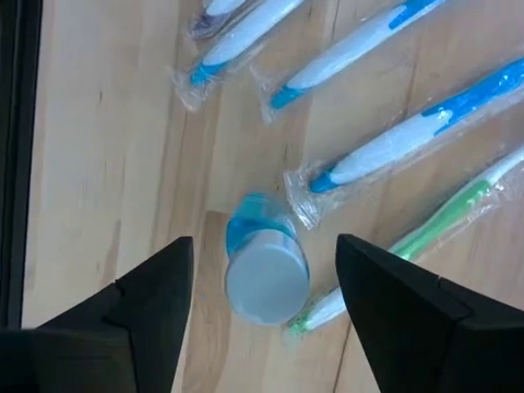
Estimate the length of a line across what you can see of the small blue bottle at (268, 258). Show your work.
True span ≈ 2.1 cm
Edges: (228, 258), (305, 258)
Apparent span = 305 - 228 = 77 px
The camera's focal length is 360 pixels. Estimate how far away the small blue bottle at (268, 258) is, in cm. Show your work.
Depth = focal length × true span / apparent span = 360 × 2.1 / 77 = 9.8 cm
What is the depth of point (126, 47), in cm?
18.4
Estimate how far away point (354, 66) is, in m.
0.172
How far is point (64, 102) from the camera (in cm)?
19.6
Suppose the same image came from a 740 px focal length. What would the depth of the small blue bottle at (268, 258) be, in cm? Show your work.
Depth = focal length × true span / apparent span = 740 × 2.1 / 77 = 20.2 cm
